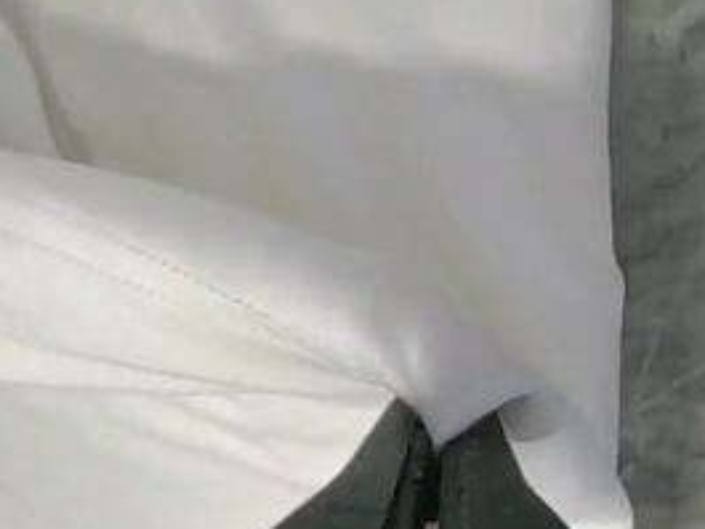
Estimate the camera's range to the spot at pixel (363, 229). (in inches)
Maybe 8.3 inches.
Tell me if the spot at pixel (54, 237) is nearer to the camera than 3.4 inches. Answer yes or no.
no
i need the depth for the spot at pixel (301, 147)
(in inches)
Roughly 8.3 inches from the viewpoint.
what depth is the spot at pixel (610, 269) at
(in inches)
The depth is 8.3 inches.
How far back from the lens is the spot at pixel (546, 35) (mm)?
Approximately 183 millimeters.
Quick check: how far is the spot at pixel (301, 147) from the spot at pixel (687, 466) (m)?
It's about 0.117 meters.
